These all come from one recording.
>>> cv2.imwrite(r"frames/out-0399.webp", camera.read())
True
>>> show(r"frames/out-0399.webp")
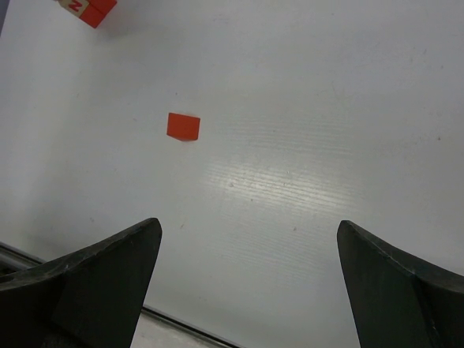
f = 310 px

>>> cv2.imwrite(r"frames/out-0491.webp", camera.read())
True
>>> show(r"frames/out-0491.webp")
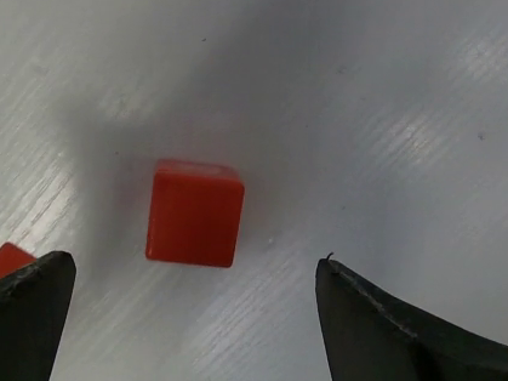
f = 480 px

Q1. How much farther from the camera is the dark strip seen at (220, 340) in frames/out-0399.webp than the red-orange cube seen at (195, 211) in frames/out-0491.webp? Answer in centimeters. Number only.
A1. 19.3

